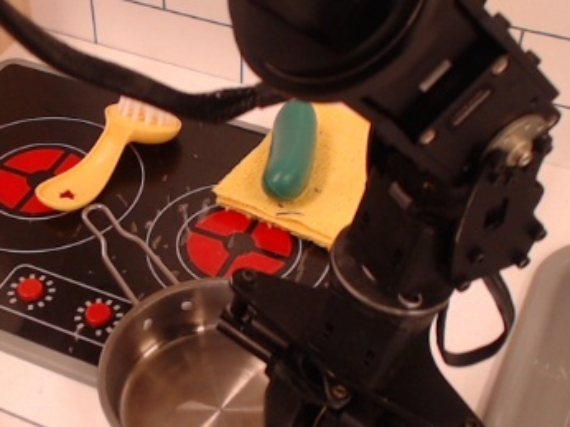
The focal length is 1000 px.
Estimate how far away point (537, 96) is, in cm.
25.0
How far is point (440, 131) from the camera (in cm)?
23.8
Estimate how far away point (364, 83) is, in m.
0.20
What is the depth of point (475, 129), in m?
0.24
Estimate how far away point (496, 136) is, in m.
0.25
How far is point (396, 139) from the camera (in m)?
0.23
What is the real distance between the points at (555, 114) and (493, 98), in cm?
3.3
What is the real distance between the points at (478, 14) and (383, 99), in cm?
2.8
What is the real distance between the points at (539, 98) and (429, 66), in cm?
4.2
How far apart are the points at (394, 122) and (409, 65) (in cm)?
3.9
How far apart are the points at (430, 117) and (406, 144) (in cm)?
0.9
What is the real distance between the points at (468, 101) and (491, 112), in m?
0.01
